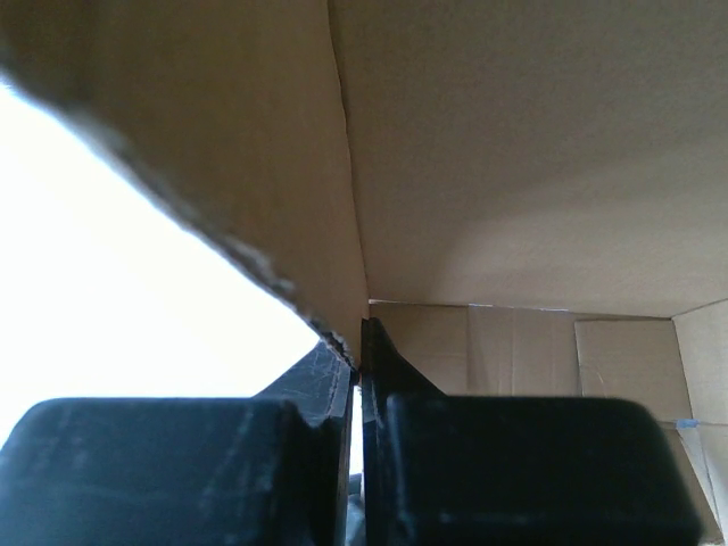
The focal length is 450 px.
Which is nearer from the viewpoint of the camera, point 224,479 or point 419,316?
point 224,479

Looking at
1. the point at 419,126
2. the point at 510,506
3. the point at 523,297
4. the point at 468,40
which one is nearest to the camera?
the point at 510,506

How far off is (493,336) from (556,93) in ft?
0.537

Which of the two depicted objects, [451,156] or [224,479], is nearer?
[224,479]

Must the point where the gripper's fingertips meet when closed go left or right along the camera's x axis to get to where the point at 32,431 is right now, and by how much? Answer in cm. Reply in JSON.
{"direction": "left", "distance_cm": 2.2}

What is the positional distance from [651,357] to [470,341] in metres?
0.103

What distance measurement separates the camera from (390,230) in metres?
0.178

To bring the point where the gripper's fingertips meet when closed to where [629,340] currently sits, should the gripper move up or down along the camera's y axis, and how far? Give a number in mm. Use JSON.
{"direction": "down", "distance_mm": 21}

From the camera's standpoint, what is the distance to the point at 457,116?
12.0 centimetres

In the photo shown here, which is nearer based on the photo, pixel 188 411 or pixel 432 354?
pixel 188 411

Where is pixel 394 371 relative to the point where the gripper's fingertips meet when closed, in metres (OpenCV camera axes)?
(0.009, 0.003, -0.054)

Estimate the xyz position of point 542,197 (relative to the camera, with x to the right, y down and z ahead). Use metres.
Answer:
(0.062, -0.026, 0.155)

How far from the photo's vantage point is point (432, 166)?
0.140 meters

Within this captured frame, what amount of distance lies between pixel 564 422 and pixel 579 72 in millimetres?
103

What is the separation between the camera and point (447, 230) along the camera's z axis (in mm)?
178

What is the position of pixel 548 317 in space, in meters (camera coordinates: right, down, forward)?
(0.106, 0.026, 0.256)

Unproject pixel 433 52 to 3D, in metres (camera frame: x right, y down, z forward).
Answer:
(0.016, -0.050, 0.101)

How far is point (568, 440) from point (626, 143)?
12.6 centimetres

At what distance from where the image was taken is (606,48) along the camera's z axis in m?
0.102

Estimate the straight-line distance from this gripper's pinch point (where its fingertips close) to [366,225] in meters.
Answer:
0.043

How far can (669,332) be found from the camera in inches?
10.00

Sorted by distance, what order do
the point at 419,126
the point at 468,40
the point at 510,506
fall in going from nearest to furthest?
the point at 510,506 < the point at 468,40 < the point at 419,126

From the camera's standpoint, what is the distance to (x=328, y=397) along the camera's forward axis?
0.083m

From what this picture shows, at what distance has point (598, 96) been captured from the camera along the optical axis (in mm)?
115

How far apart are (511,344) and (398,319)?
0.066 m

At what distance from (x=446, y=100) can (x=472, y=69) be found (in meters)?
0.011

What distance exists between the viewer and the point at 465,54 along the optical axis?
0.102 metres
